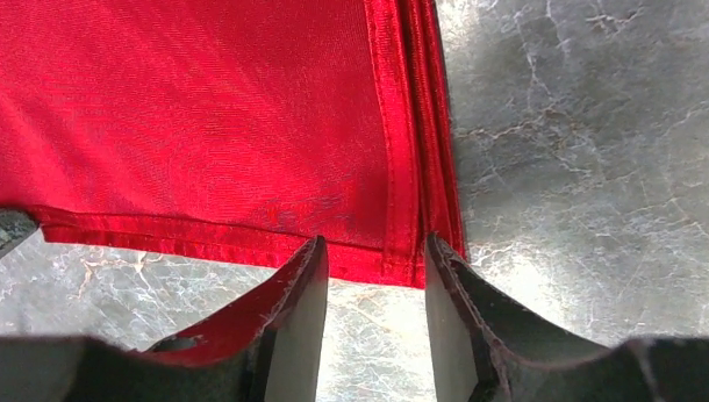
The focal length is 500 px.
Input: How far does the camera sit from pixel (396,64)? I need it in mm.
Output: Approximately 128 mm.
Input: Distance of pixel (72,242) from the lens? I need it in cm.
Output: Approximately 25.8 cm.
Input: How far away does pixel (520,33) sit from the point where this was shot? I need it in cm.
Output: Approximately 11.2 cm.
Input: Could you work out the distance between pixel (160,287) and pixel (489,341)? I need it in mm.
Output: Approximately 224 mm.
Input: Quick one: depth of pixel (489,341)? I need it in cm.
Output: Approximately 7.5 cm.
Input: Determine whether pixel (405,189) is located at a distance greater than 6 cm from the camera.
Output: Yes.
